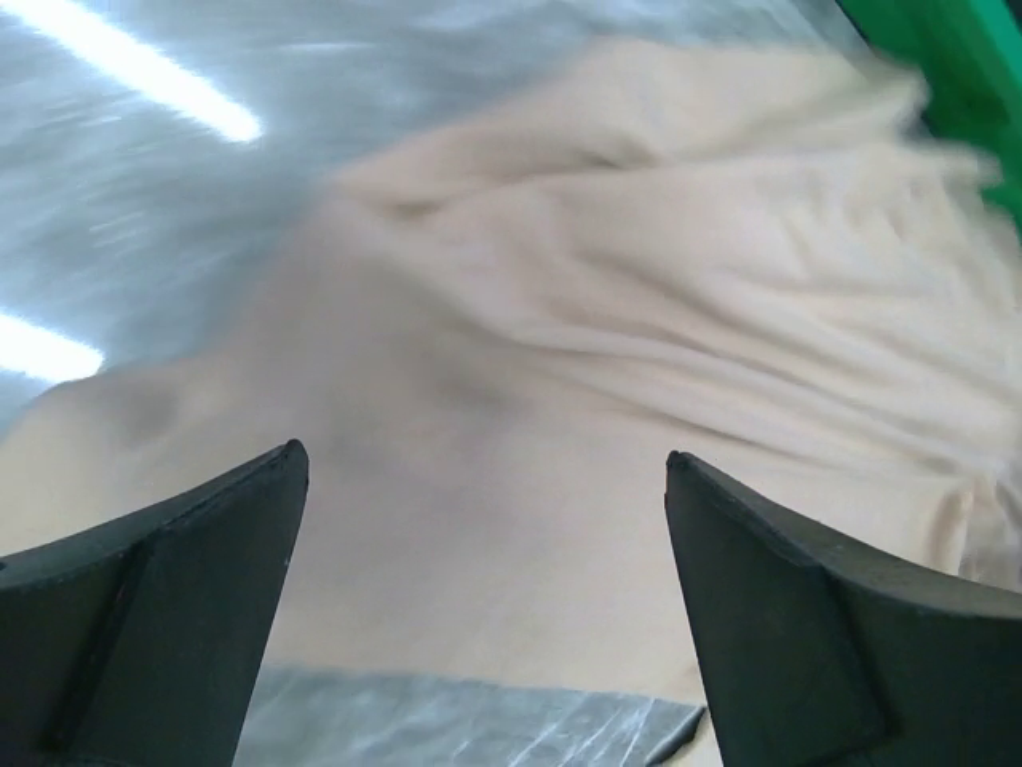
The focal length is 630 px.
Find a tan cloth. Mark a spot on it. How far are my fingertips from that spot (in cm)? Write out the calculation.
Where the fingertips would meet: at (483, 462), depth ≈ 14.9 cm
Tan cloth: at (697, 251), depth ≈ 28.1 cm
Ahead = object depth − fingertip depth = 28.1 − 14.9 = 13.2 cm
Right of the fingertips ≈ 9.1 cm
Down from the fingertips ≈ -7.9 cm
Total distance = √(ahead² + right² + down²) = √(13.2² + 9.1² + (-7.9)²) = 17.9 cm
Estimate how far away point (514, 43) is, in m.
0.22
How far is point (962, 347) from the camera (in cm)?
38.8
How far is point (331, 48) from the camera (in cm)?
19.9
